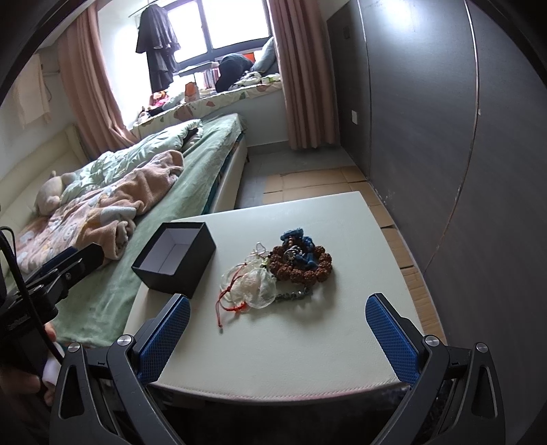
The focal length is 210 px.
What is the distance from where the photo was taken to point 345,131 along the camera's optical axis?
1.506 m

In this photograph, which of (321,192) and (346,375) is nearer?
(346,375)

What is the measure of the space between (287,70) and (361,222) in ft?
4.813

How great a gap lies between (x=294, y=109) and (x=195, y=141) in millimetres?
876

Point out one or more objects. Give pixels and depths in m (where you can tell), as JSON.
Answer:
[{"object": "cream table", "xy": [325, 328], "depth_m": 0.233}, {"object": "red cord", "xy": [228, 306]}]

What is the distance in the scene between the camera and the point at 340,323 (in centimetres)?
23.4

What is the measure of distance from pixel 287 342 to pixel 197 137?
42.93 inches

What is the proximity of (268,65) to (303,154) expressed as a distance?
0.919 metres

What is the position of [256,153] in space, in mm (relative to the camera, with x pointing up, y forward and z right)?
(755, 1833, -185)

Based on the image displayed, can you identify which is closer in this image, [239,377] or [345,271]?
[239,377]

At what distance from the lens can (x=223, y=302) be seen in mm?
289

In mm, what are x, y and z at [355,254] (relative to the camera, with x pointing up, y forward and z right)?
(-29, 305, 120)

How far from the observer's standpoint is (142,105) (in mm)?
1748

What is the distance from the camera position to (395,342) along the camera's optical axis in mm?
69

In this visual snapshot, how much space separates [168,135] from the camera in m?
0.876

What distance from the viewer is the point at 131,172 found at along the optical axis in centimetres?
58.8

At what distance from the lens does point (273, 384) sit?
0.191 meters

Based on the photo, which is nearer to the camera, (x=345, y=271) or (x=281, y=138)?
(x=345, y=271)
